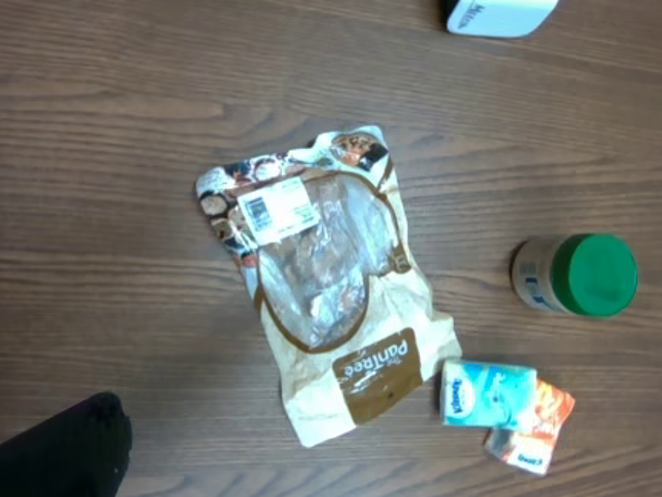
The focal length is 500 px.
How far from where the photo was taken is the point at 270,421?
399mm

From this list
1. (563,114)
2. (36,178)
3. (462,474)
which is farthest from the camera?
(563,114)

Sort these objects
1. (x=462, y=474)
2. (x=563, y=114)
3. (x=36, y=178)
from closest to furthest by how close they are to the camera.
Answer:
(x=36, y=178) < (x=462, y=474) < (x=563, y=114)

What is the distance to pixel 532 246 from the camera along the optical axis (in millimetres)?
425

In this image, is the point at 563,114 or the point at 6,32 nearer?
the point at 6,32

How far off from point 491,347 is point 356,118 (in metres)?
0.233

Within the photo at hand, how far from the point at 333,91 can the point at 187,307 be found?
0.687 ft

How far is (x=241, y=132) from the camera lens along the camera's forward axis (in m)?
0.403

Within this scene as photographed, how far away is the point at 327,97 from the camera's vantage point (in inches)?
16.39

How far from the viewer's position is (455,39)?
0.439 m

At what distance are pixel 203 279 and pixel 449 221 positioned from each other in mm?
211

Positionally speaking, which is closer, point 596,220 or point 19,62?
point 19,62

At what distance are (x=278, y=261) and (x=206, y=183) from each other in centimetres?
7.8

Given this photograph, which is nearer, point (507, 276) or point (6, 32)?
point (6, 32)

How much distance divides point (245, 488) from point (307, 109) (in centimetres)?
30.5

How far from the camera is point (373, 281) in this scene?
1.282 ft

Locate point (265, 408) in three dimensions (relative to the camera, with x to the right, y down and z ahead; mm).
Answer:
(-50, 126, 399)

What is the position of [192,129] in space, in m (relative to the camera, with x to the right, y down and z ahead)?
(-0.106, -0.092, 0.397)

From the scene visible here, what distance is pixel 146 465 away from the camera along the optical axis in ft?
1.255

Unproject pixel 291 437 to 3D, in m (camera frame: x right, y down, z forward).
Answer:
(-0.030, 0.151, 0.402)

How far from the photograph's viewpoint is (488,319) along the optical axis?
435 millimetres

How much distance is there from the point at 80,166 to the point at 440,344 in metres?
0.311

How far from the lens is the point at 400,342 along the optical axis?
0.387 m
